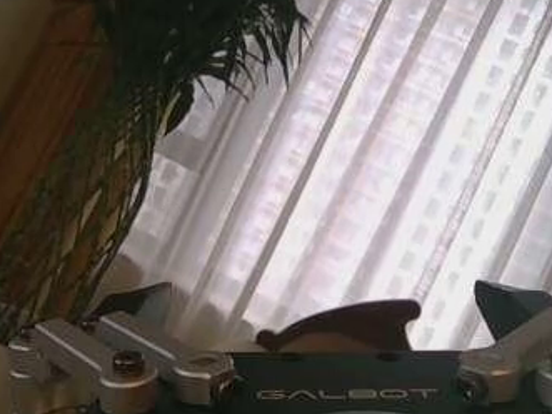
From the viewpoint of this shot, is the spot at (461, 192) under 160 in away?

yes

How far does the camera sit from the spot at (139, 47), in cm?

Roughly 180.2 cm from the viewpoint.

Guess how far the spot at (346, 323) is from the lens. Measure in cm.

It's 184.3 cm away.

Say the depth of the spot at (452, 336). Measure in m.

Close to 2.340 m.

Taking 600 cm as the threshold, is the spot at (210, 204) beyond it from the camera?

no

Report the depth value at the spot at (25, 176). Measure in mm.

I'd estimate 2521 mm.

